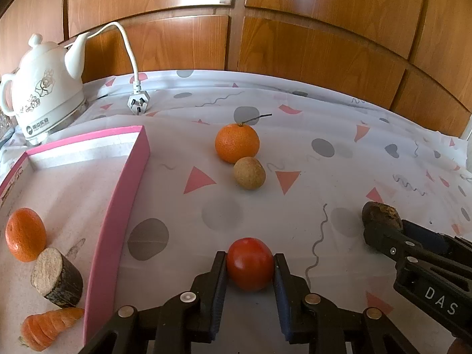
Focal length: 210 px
Question: Which wording, farther from or closer to, turns 'the small yellowish kiwi-like fruit at (249,174) is ___ the lens than the red tomato-like fruit at (249,260)' into a correct statement?
A. farther from
B. closer to
Answer: A

Question: If a ripple spread out evenly in all directions from the camera, which object would it pass second, the red tomato-like fruit at (249,260) or the small yellowish kiwi-like fruit at (249,174)?
A. the small yellowish kiwi-like fruit
B. the red tomato-like fruit
Answer: A

